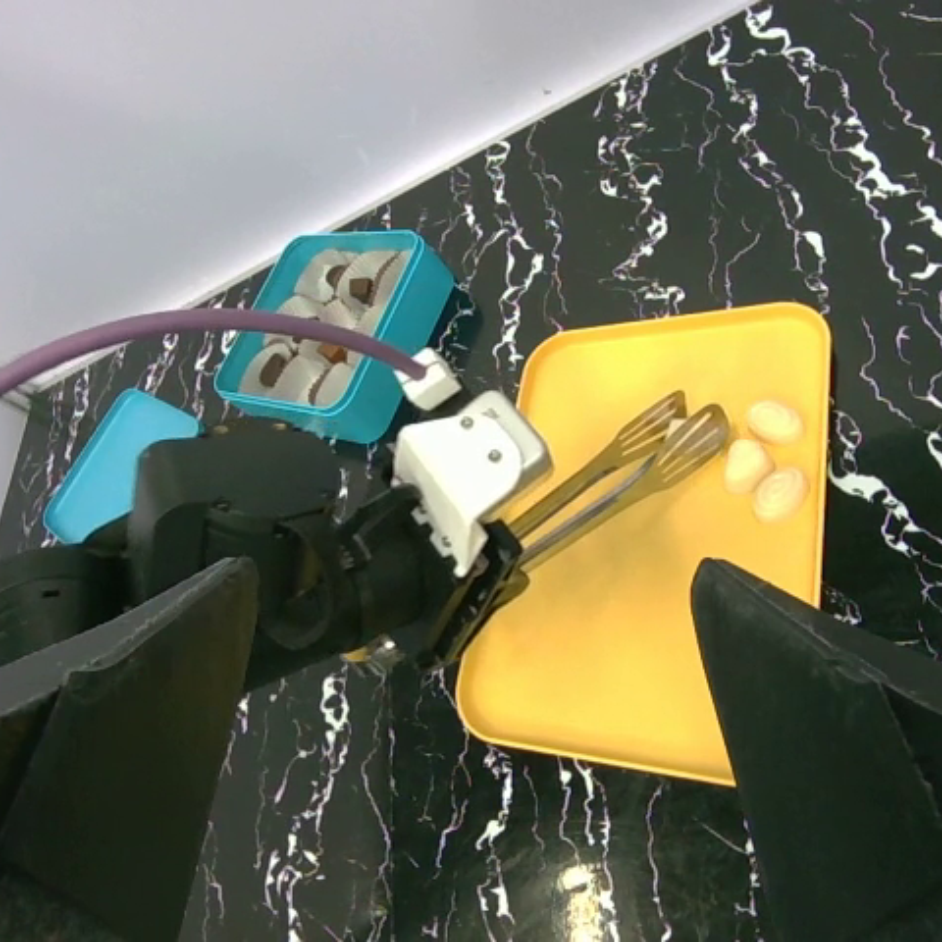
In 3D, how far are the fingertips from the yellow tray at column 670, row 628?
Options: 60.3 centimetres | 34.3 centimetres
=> 34.3 centimetres
